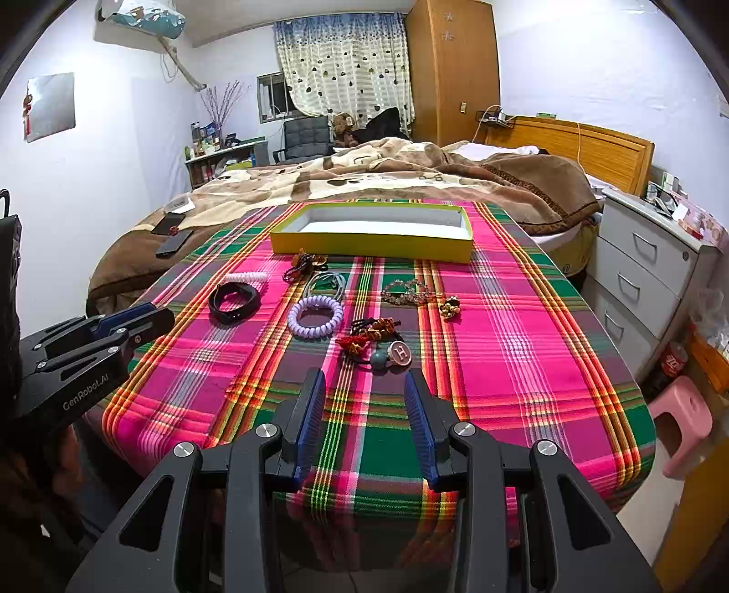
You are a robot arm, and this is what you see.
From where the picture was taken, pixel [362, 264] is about 35 cm away.
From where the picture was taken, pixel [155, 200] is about 163 cm away.
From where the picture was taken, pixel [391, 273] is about 33 cm away.
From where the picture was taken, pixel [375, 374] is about 21 cm away.
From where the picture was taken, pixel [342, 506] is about 13 cm away.
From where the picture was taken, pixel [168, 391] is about 19 cm away.
